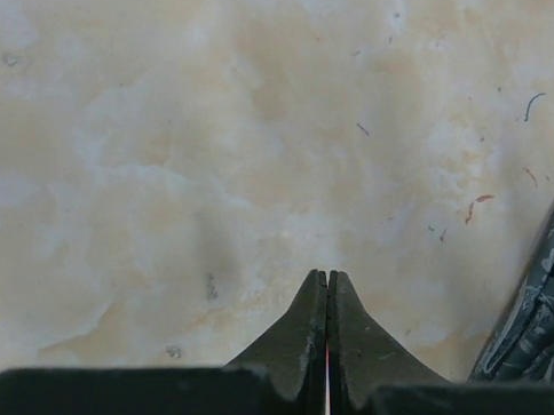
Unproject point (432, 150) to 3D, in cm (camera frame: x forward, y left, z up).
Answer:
(22.2, -7.1, 2.6)

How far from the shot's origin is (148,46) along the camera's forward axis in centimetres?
18.1

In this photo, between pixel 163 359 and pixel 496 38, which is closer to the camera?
pixel 163 359

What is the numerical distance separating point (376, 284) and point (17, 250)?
0.435ft

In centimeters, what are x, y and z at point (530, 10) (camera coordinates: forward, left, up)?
(25.0, -13.4, 10.4)

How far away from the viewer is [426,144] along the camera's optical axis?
0.221 m

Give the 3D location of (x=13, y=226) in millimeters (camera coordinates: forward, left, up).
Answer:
(163, 82, -6)

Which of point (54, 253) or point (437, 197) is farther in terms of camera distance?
point (437, 197)

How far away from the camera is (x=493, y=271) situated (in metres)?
0.231

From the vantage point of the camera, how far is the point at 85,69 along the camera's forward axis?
0.173 m

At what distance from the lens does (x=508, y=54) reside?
242mm

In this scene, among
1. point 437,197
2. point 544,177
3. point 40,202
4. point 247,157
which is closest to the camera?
point 40,202

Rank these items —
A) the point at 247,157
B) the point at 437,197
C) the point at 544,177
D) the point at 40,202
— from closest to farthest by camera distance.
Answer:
the point at 40,202 → the point at 247,157 → the point at 437,197 → the point at 544,177

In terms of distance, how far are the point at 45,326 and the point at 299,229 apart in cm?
9.4

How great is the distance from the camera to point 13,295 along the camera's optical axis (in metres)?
0.162

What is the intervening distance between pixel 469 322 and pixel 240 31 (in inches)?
6.44

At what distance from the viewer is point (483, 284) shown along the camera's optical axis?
0.748ft

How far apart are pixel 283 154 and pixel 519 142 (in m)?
0.130

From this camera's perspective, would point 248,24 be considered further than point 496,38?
No

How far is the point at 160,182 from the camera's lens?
0.180 meters

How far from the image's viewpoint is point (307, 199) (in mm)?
199

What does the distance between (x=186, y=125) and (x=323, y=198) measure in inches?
2.37

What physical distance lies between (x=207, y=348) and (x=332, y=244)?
6.3cm
